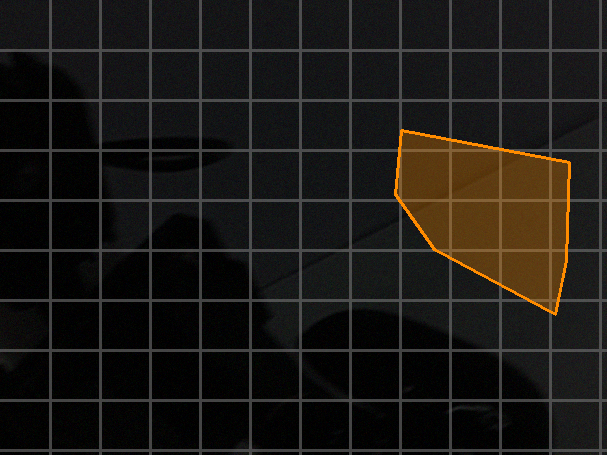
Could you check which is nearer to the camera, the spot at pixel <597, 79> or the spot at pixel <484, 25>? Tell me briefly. The spot at pixel <484, 25> is the nearer one.
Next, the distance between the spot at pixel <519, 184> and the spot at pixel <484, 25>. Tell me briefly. Estimated: 188 millimeters.
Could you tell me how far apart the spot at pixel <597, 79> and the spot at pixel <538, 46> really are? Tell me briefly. ~129 millimeters
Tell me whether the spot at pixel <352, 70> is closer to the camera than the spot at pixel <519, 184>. Yes.
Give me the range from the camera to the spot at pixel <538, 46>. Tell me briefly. 604 millimeters or so.
